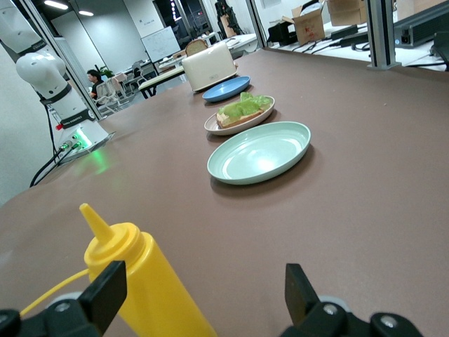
lateral correction for the yellow squeeze bottle - left
distance camera to the yellow squeeze bottle - 7.2 inches
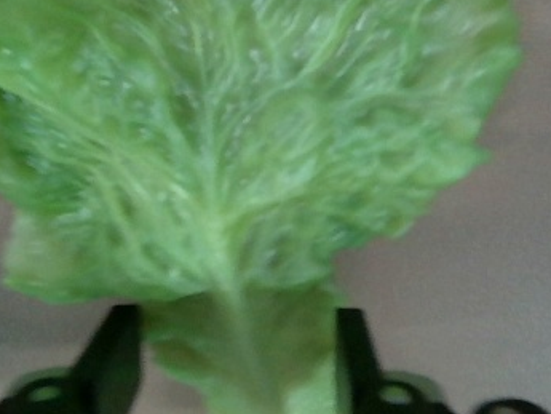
distance camera to the lettuce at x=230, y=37 - 4.4 inches
